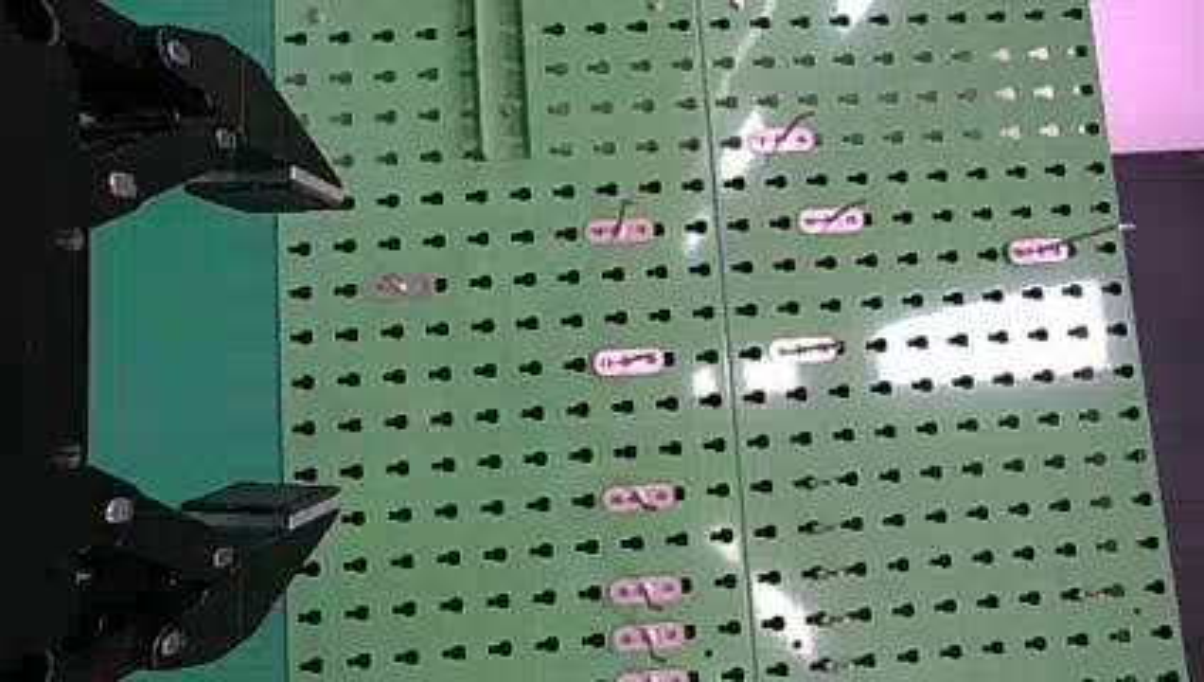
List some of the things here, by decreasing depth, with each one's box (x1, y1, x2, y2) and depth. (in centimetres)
- pink pegboard hook: [1008, 239, 1071, 264]; 79.7 cm
- pink pegboard hook: [747, 125, 818, 156]; 79.5 cm
- pink pegboard hook: [798, 202, 866, 236]; 79.1 cm
- pink pegboard hook: [588, 216, 656, 244]; 77.5 cm
- pink pegboard hook: [770, 335, 846, 364]; 77.4 cm
- green metal pegboard: [278, 0, 1184, 682]; 76.8 cm
- pink pegboard hook: [593, 350, 670, 378]; 75.6 cm
- pink pegboard hook: [602, 483, 679, 512]; 74.7 cm
- pink pegboard hook: [611, 574, 684, 608]; 73.9 cm
- pink pegboard hook: [613, 622, 687, 654]; 73.4 cm

